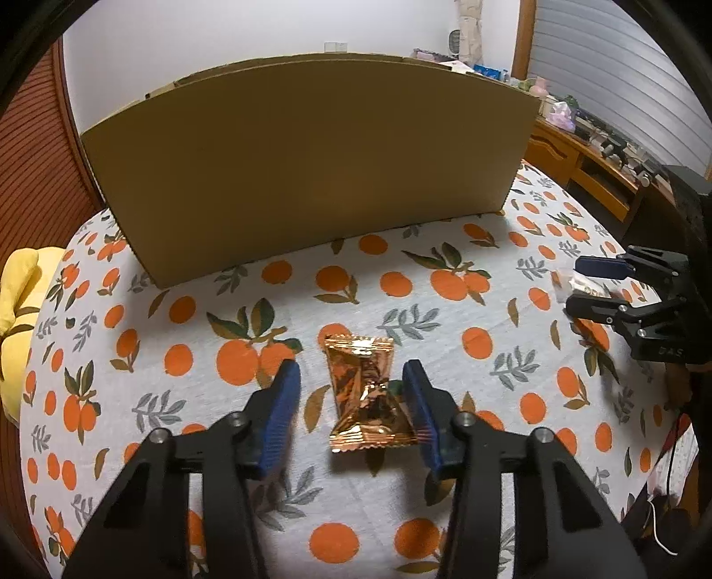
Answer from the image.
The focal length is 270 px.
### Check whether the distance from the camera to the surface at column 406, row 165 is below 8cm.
no

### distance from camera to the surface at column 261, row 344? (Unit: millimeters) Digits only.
138

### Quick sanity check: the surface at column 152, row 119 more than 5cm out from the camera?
yes

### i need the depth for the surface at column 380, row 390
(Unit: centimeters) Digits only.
10.9

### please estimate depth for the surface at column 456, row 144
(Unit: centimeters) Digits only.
15.3

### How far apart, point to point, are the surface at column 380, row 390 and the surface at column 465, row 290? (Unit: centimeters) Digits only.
9.4

